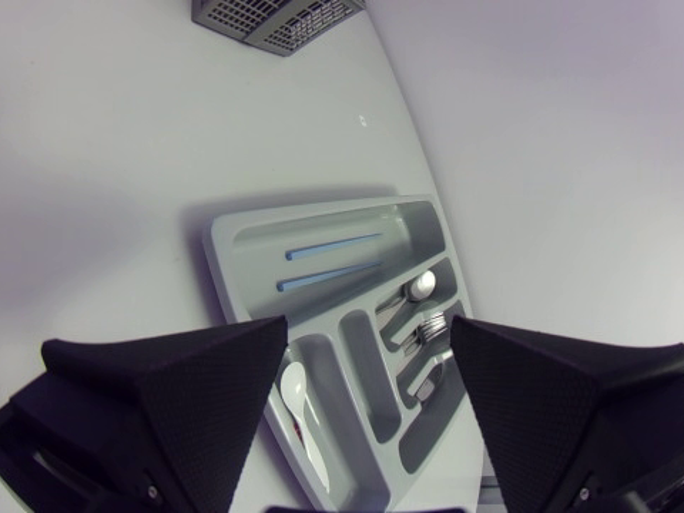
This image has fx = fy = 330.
(1) Compute the norm of the vector from the organizer at (223,264) to the blue sticks at (304,281). Roughly is fine.
Solution: About 10 centimeters.
(2) What distance separates the spot at pixel (329,205) from the camera? Roughly is fine.
Solution: Maybe 27 centimeters.
(3) How far away does the spot at pixel (599,120) sit from the point where this was shot? Roughly is fine.
Solution: The camera is 46 centimeters from the spot at pixel (599,120).
(4) Work out how far the spot at pixel (479,59) is from the camera's viewpoint. Roughly is fine.
Solution: Approximately 57 centimeters.
